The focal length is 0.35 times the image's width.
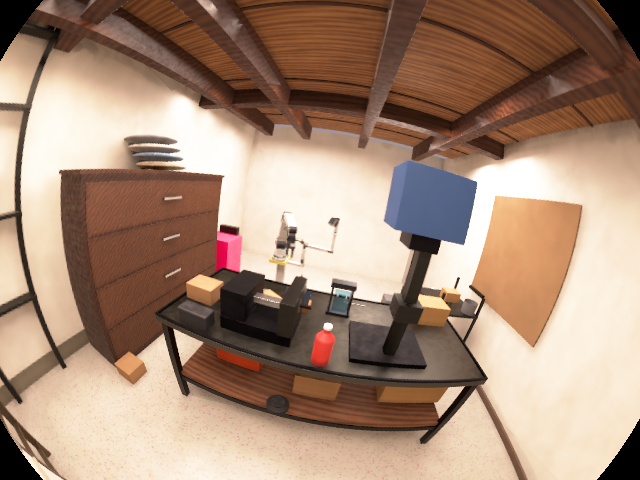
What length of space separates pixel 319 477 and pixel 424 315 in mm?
1472

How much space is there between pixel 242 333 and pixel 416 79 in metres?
2.442

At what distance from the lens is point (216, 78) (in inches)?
74.51

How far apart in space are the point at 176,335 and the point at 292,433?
1.615 meters

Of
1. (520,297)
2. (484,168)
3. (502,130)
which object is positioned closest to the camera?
(520,297)

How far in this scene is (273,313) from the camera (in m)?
1.303

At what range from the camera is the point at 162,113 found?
1862mm

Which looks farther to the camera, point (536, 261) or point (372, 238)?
point (372, 238)

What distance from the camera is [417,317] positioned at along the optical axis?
3.358ft

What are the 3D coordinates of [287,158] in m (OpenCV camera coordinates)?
(-0.711, -1.784, 4.578)

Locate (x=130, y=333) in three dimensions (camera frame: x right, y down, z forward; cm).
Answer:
(-174.2, 86.0, 137.0)

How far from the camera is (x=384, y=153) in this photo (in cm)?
431.9

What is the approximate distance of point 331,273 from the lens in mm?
4754

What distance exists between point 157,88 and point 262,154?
3.062m

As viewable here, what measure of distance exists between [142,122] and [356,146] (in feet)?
12.868

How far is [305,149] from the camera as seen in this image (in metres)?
4.494

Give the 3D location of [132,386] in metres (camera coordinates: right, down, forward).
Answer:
(-1.612, 1.259, 1.100)

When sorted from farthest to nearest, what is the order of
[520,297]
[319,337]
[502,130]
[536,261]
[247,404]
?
[502,130]
[520,297]
[536,261]
[247,404]
[319,337]

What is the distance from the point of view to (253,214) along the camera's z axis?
4934 mm

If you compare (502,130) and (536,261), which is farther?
(502,130)

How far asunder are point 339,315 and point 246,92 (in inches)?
112.11

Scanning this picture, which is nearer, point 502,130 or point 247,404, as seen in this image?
point 247,404

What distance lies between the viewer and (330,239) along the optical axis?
4849 mm
